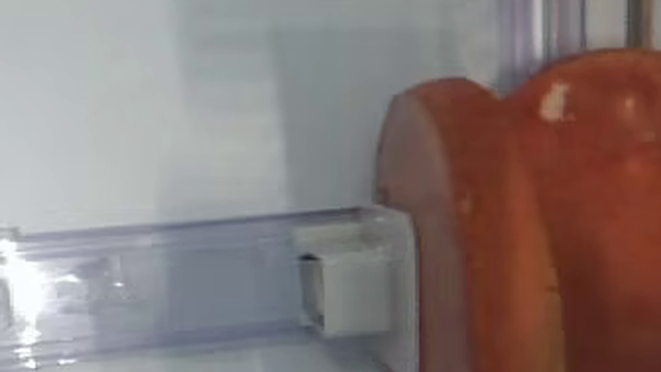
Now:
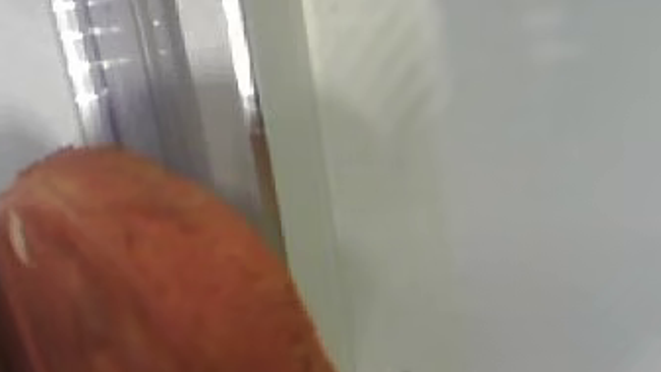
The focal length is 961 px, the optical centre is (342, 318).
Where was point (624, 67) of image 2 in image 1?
out of view
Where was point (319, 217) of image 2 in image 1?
hidden
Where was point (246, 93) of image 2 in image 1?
hidden
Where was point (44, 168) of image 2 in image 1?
[571, 59]
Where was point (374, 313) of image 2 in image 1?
out of view
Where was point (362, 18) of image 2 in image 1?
out of view
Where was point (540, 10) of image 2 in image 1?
out of view
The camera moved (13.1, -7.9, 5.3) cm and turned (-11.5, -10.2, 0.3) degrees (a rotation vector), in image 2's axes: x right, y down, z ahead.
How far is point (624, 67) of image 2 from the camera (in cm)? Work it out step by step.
In image 1: out of view, so can't triangulate
Depth ≈ 17.5 cm
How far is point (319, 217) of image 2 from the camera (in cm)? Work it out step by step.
In image 1: hidden, so can't triangulate
Depth ≈ 18.4 cm
